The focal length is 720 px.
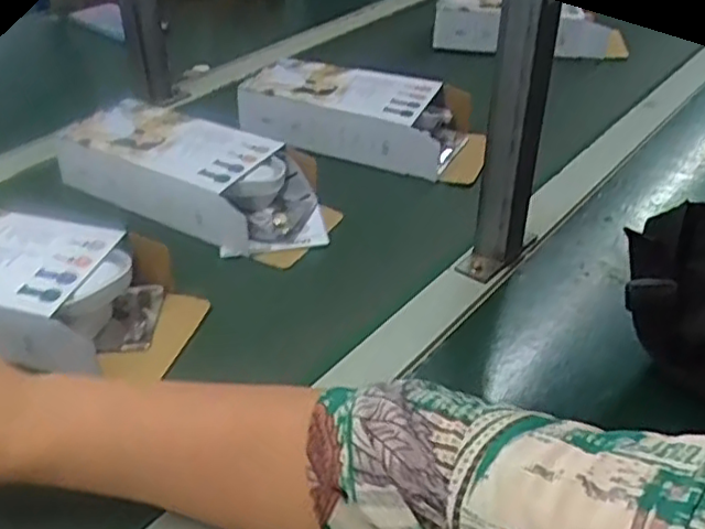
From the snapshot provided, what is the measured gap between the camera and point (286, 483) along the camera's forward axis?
0.345m

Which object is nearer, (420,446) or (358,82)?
(420,446)

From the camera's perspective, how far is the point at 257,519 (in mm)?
353

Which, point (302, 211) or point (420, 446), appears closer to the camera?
point (420, 446)

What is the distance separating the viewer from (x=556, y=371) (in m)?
0.479

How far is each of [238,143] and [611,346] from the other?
335 millimetres

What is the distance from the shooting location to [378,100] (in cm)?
64.3

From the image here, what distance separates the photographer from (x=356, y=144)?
2.109 feet

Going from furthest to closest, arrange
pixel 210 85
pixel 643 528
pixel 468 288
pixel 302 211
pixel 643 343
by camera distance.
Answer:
1. pixel 210 85
2. pixel 302 211
3. pixel 468 288
4. pixel 643 343
5. pixel 643 528

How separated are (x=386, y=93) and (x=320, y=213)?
0.444 feet

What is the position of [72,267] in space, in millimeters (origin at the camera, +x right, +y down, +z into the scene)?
(-190, 2, 485)

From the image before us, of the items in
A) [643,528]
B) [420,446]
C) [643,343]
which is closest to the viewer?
[643,528]

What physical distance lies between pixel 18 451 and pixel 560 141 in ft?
2.578

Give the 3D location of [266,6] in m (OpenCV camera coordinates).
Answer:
(-0.120, -0.358, 0.991)

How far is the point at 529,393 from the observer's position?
470 millimetres

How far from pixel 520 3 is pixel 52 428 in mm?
352

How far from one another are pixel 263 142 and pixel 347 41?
0.462 metres

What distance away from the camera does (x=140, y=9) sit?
668 millimetres

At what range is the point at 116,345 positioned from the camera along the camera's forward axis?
490mm

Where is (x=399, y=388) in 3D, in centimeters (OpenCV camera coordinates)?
(2.4, 6.2, 36.0)

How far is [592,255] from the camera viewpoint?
0.566 m

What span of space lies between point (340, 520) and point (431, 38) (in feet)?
2.010

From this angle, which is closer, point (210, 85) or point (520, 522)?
point (520, 522)
